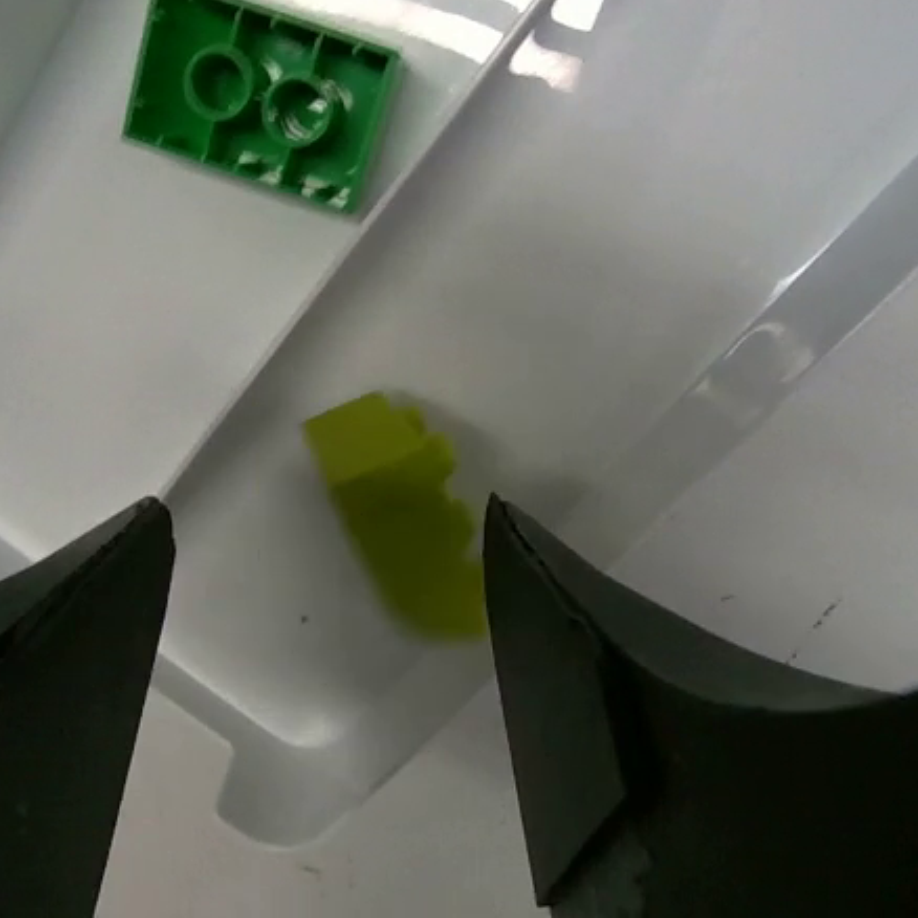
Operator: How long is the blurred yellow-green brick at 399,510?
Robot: 0.061 m.
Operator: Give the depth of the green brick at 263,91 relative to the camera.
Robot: 0.160 m.
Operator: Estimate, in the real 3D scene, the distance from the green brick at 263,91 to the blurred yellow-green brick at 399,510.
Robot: 0.090 m.
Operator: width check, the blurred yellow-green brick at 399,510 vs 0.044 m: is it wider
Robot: No.
